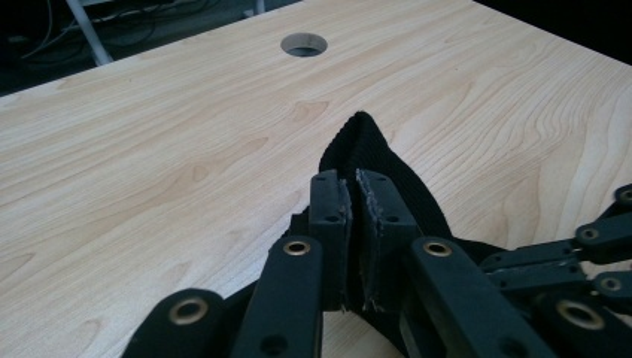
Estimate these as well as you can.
please estimate depth for the surface at 446,91
30.2 centimetres.
So how much further back is the surface at 231,172 than the surface at 114,342, then?
7.1 centimetres.
Please tell me the depth of the surface at 465,21 as seen from the camera.
39.3 centimetres.
Tell me whether the surface at 24,161 is closer to the camera than the surface at 84,106. (Y/N)
Y.
